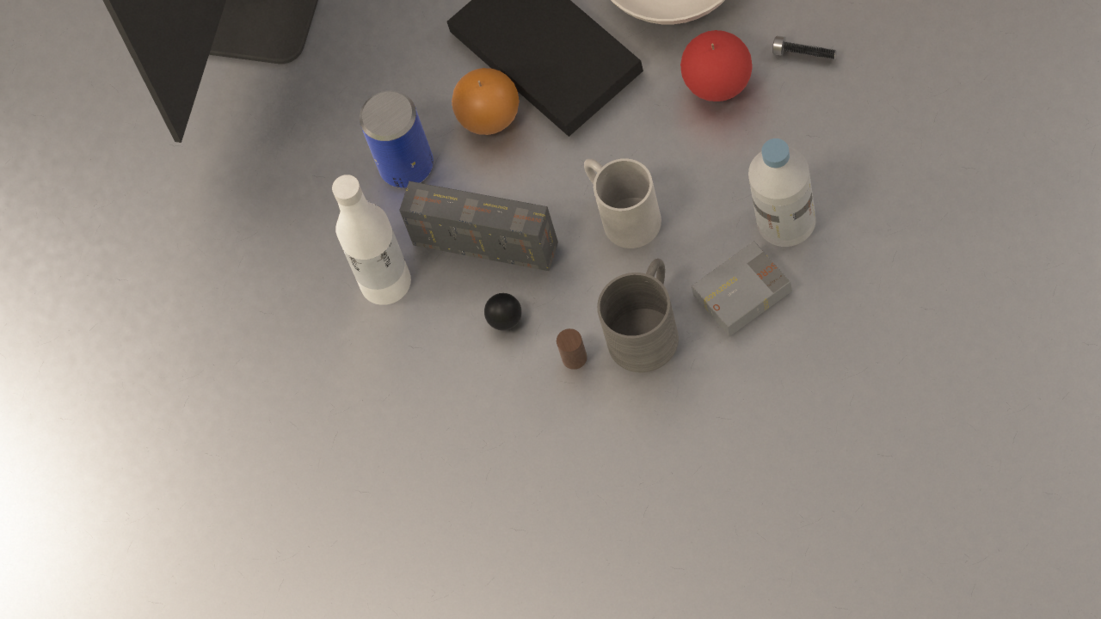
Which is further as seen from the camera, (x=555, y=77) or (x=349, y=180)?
(x=555, y=77)

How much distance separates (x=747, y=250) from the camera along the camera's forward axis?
138.90 inches

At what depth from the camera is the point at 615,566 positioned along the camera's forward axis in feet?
11.185

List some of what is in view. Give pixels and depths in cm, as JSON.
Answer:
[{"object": "cylinder", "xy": [571, 348], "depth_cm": 348.2}, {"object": "box", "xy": [549, 55], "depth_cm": 367.9}]

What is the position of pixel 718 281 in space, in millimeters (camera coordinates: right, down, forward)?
(189, -31, 3516)

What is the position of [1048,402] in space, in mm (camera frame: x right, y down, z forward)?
(546, 102, 3422)

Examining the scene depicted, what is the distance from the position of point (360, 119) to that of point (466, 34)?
0.700ft

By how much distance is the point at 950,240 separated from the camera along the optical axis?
3526 mm

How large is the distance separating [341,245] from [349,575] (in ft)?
1.207

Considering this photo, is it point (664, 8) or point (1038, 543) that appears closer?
point (1038, 543)

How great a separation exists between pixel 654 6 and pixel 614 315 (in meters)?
0.417

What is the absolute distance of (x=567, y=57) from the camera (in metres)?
3.674

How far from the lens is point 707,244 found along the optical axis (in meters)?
3.568

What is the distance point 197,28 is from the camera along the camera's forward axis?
3.628 m

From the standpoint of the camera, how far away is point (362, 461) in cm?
350.9

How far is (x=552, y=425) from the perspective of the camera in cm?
349.5

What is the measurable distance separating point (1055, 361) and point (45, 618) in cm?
115.7
